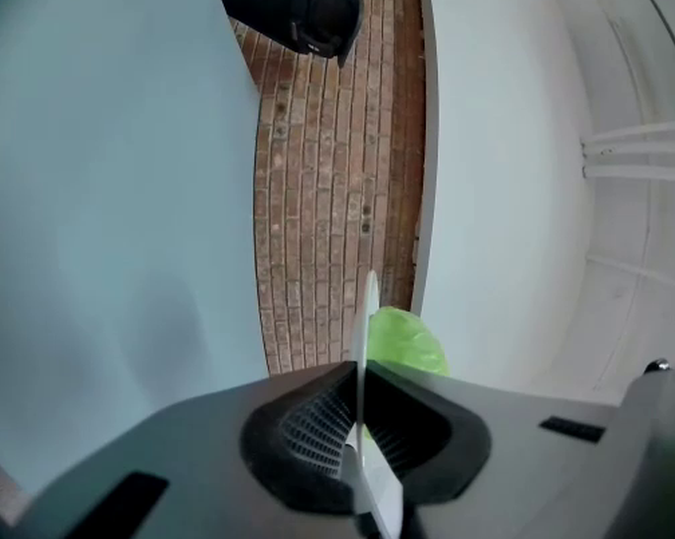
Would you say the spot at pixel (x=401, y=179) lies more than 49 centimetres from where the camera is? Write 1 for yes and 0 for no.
1
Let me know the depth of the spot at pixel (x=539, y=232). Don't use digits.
seventy-three centimetres
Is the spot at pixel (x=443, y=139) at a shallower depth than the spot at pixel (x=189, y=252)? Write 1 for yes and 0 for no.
0
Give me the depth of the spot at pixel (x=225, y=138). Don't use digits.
forty-two centimetres
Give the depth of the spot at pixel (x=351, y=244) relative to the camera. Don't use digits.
seventy-eight centimetres
